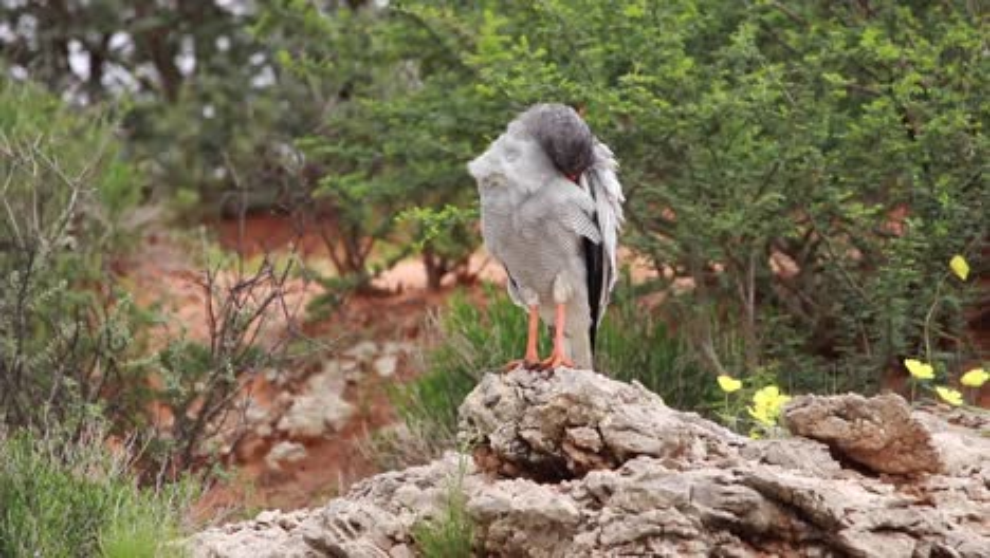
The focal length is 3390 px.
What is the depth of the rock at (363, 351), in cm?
2218.7
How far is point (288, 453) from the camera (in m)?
20.73
